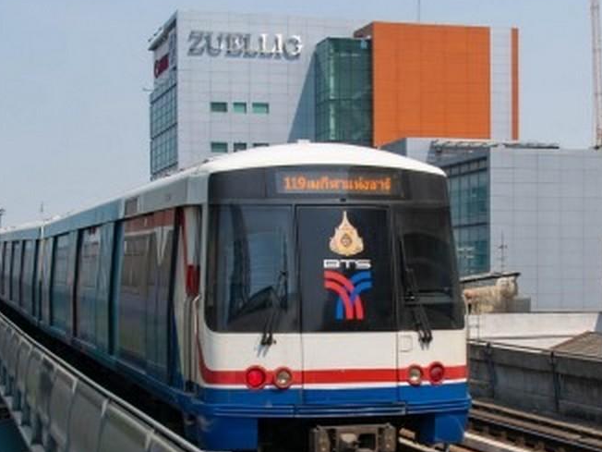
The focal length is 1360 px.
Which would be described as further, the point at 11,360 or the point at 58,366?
the point at 11,360

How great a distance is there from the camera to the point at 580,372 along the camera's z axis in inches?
888

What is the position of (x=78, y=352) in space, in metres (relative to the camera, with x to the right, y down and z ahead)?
(-4.24, 2.41, 25.98)

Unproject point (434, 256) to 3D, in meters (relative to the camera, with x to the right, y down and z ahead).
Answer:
(1.26, 0.29, 12.85)

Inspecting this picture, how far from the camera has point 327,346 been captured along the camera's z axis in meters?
12.3

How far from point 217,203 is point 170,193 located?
1823 mm

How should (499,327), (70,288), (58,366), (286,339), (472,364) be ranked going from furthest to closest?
(499,327) → (472,364) → (70,288) → (58,366) → (286,339)

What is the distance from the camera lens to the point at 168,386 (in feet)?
45.3

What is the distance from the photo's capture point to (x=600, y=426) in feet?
70.2

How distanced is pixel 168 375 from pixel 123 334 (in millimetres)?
3410

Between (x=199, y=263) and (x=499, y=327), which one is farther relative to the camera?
(x=499, y=327)

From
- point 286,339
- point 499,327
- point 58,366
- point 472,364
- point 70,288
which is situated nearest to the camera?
point 286,339

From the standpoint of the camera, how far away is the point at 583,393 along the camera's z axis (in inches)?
883

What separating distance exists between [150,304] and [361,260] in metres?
3.48

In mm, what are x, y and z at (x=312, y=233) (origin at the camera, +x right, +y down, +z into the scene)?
(107, 70, 12483)

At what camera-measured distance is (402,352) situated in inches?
493

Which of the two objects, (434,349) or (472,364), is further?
(472,364)

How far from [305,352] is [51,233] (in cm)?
1611

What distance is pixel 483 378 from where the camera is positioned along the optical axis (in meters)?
27.3

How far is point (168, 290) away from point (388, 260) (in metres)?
2.62

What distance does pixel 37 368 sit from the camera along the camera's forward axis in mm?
19220

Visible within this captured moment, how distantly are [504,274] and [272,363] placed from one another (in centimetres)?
5393

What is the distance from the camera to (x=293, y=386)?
12.2 m
